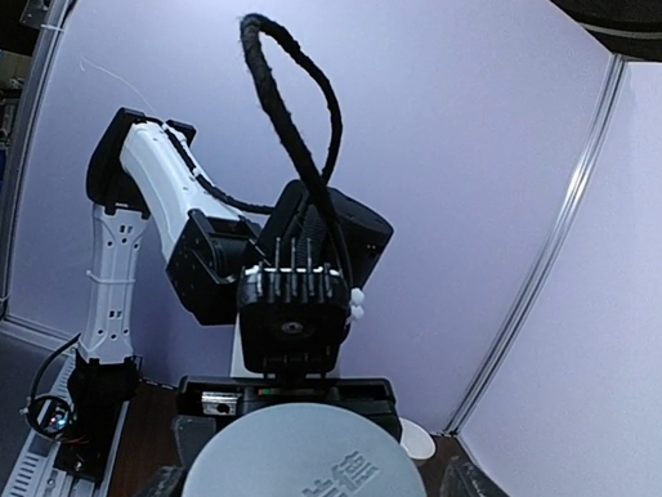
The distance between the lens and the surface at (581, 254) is 31.5 inches.
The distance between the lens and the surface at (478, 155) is 30.4 inches.
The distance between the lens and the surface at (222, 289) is 10.9 inches.
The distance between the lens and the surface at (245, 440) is 3.2 inches.
